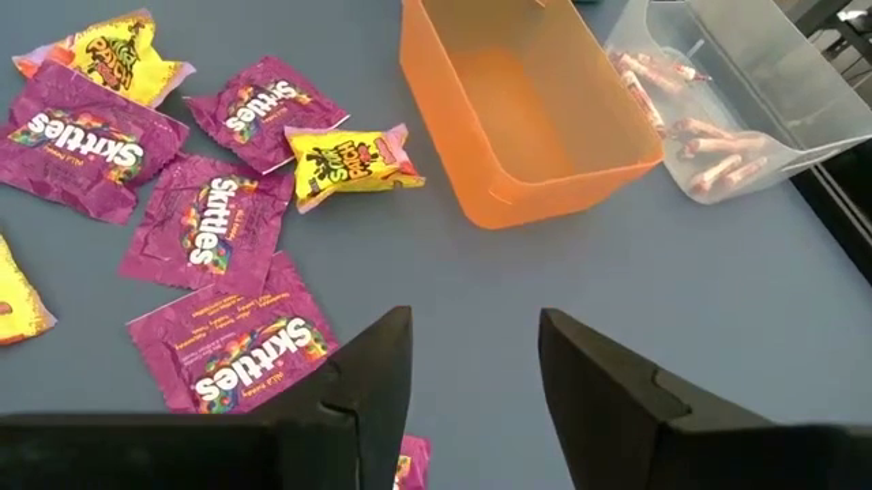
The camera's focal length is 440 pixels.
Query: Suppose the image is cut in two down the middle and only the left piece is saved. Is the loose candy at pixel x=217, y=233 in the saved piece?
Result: Yes.
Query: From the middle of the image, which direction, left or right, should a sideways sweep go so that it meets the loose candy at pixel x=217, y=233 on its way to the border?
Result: Left.
